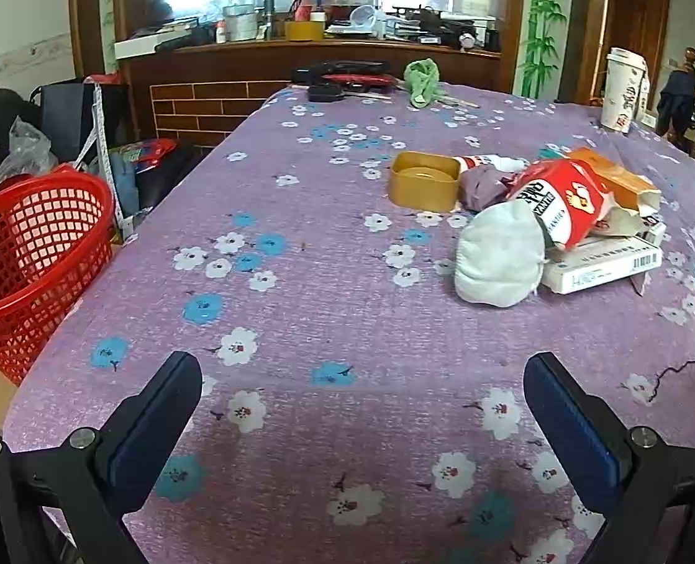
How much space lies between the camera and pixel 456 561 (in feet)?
0.375

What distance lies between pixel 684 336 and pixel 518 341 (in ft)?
0.479

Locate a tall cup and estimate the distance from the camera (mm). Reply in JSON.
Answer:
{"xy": [623, 88], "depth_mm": 547}

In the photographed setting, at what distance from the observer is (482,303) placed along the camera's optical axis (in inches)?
9.39

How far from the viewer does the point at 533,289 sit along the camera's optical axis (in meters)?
0.224

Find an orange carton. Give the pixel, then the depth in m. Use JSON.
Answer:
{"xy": [617, 184], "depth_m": 0.261}

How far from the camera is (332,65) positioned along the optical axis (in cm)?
67.9

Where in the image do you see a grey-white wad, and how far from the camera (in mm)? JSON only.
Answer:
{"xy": [499, 257], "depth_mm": 208}

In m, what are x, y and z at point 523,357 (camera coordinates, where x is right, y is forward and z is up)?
(0.101, 0.202, -0.045)

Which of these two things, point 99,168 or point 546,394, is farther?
point 99,168

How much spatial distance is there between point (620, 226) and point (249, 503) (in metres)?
0.300

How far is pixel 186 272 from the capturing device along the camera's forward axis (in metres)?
0.251

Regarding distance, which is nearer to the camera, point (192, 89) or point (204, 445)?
point (204, 445)

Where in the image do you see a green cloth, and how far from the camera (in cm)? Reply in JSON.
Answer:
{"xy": [422, 79], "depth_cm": 64.1}

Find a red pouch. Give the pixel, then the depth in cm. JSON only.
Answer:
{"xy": [563, 199], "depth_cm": 21.8}

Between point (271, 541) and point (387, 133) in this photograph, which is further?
point (387, 133)

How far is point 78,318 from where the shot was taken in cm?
20.8

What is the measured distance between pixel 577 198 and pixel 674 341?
13.1 cm

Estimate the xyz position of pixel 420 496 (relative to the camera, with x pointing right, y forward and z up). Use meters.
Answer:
(0.029, 0.138, -0.089)

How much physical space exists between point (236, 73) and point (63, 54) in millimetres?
958

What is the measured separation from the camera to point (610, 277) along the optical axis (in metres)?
0.218

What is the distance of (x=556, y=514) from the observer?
124 millimetres

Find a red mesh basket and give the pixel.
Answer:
[17,265]
